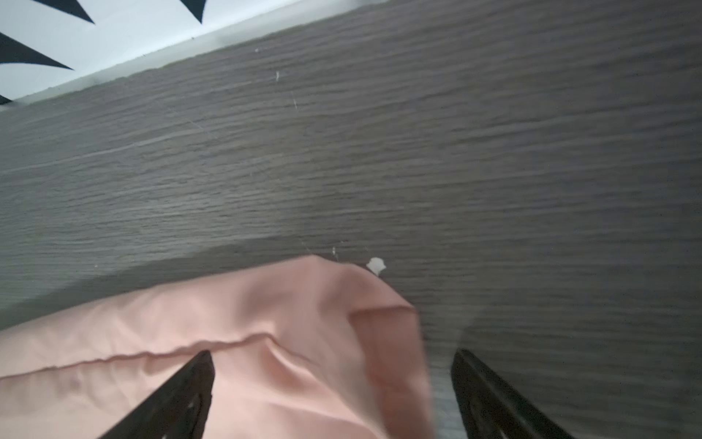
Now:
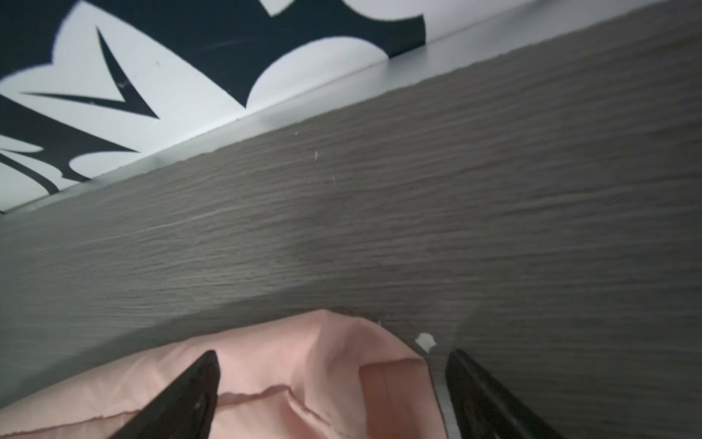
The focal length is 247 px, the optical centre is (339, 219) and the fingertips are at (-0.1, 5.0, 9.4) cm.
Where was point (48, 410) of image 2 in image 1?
out of view
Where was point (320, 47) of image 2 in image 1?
out of view
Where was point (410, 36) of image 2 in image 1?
out of view
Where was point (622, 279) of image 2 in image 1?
[552, 202]
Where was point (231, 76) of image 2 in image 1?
out of view
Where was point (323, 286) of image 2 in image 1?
[279, 214]
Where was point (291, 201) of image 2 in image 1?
[249, 125]
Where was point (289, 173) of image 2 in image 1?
[248, 95]
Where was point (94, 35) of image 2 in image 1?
out of view
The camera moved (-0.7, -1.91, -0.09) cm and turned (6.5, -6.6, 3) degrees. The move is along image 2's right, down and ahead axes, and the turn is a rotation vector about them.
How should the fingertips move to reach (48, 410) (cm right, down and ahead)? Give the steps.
Match in image 1: out of view, so can't triangulate
Depth ~ 17.4 cm
Right of the camera ~ -20.7 cm
Down from the camera ~ 12.7 cm
From the fingertips = (right, down, depth) - fingertips = (-20.7, 12.7, 17.4) - (-0.1, 5.0, 9.4) = (-20.6, 7.7, 8.0) cm
If I closed now, would that point be between the fingertips? no
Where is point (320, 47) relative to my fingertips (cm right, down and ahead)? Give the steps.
Match in image 1: out of view, so can't triangulate
Depth ~ 12.2 cm
Right of the camera ~ -1.0 cm
Down from the camera ~ -8.0 cm
From the fingertips = (right, down, depth) - fingertips = (-1.0, -8.0, 12.2) - (-0.1, 5.0, 9.4) = (-0.9, -13.0, 2.8) cm
If I closed now, would that point be between the fingertips? no
